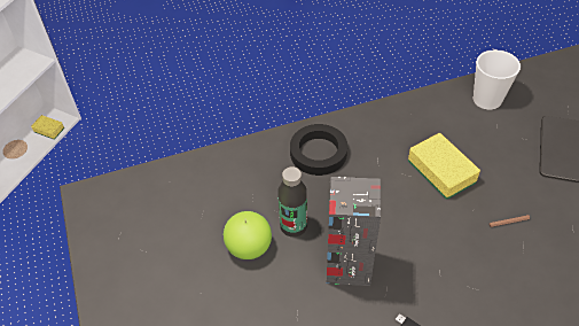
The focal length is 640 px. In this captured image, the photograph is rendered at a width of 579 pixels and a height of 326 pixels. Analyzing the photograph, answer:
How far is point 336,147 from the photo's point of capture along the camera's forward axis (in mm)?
1269

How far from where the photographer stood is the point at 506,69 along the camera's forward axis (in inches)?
51.39

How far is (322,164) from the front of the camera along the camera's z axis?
121.2 cm

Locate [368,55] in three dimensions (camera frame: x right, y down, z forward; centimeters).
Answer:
(30.5, -41.5, 250.4)

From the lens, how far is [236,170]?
1239mm

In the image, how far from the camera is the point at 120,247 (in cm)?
113.3

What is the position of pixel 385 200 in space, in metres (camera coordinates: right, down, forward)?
(0.177, 0.069, 1.185)

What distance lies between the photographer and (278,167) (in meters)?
1.24

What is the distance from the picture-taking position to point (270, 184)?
121.6 cm

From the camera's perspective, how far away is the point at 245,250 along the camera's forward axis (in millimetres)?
1062

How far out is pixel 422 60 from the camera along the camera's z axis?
97.55 inches

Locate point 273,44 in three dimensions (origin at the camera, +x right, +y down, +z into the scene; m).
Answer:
(-0.065, -0.475, 2.565)

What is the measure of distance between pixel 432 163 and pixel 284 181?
1.021 ft
